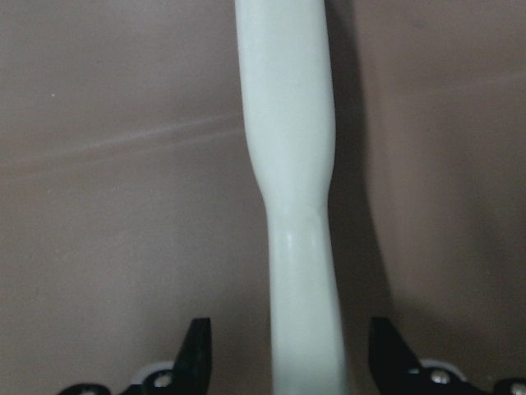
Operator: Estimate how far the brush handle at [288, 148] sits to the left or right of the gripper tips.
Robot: 3 mm to the left
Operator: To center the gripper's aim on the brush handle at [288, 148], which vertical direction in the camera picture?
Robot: up
